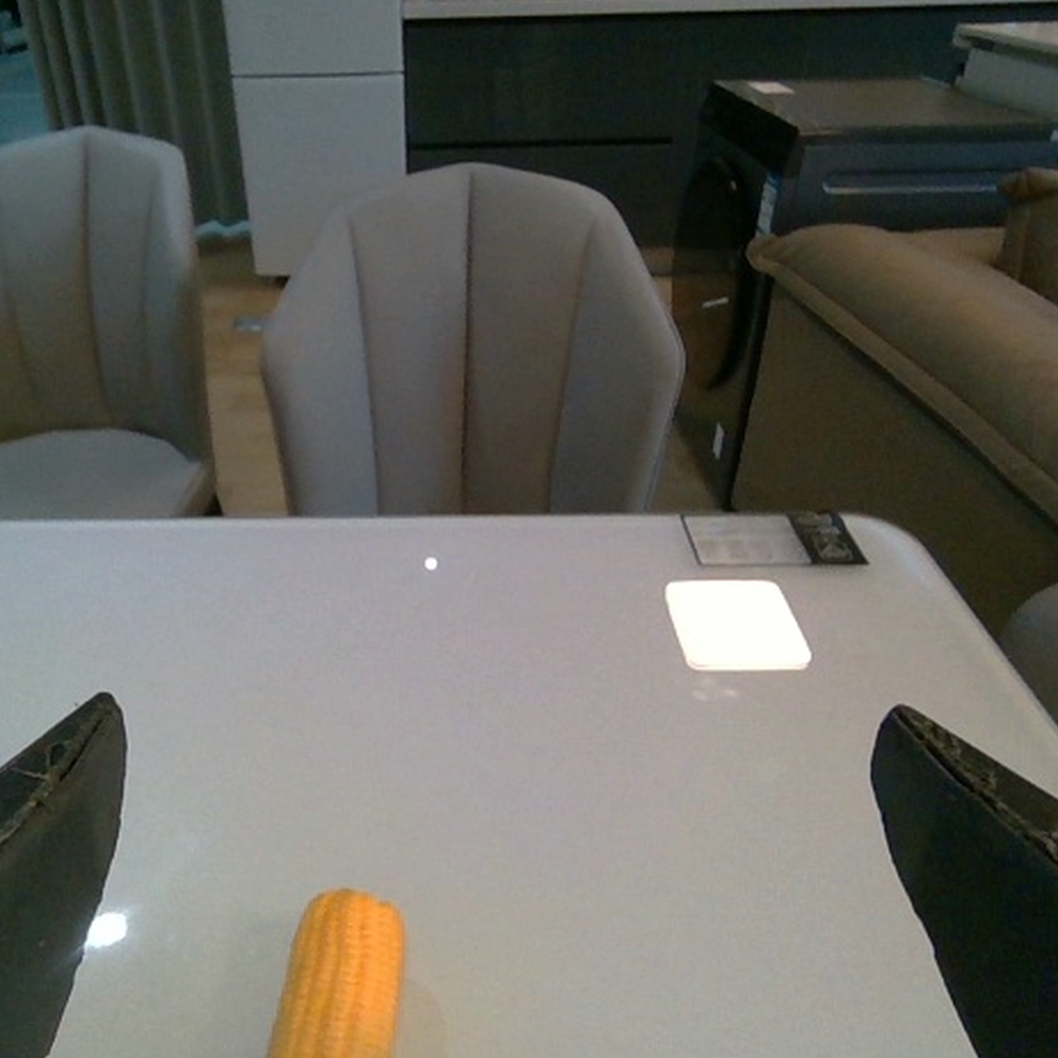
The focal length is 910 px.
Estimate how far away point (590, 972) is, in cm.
43.9
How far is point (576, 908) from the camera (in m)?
0.470
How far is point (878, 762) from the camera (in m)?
0.101
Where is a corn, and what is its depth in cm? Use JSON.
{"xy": [337, 976], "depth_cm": 37.8}
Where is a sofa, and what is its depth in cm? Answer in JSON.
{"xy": [938, 382], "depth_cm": 122.0}
